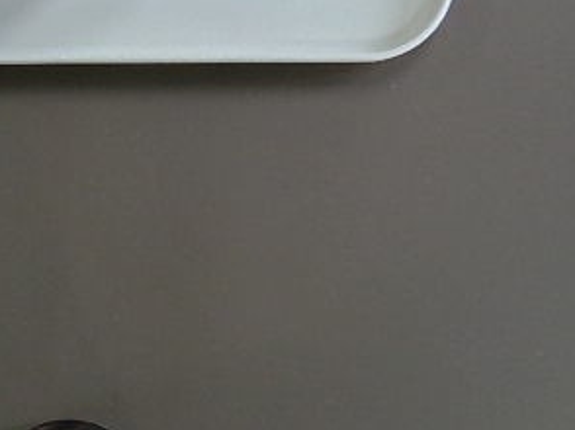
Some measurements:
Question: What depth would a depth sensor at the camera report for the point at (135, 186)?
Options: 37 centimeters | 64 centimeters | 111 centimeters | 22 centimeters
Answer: 37 centimeters

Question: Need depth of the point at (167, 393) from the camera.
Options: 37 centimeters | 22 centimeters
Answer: 37 centimeters

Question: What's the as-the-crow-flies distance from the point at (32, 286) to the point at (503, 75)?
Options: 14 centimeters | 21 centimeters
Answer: 21 centimeters

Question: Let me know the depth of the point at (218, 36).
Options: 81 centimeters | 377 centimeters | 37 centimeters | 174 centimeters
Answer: 37 centimeters

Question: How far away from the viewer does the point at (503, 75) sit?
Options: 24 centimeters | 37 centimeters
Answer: 37 centimeters

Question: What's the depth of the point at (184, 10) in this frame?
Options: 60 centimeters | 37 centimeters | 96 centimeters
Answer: 37 centimeters

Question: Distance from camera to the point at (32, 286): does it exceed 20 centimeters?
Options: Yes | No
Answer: Yes

